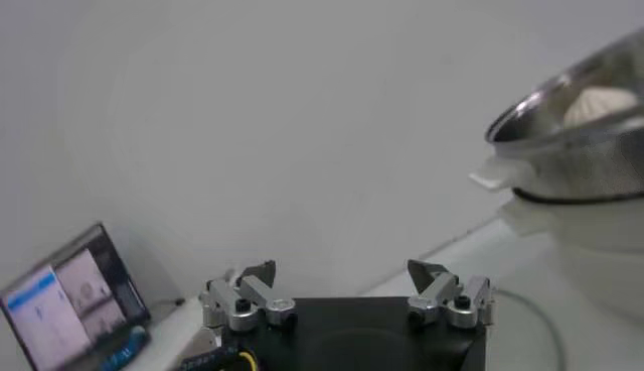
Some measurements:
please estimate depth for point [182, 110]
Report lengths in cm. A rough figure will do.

Looks like 75 cm.

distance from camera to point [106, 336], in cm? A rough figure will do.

I'd say 75 cm.

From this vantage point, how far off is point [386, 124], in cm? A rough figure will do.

69 cm or so.

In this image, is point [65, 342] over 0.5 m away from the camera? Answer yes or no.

Yes

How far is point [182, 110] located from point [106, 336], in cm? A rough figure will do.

Around 54 cm, point to point.

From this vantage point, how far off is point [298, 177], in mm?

Maybe 736 mm.

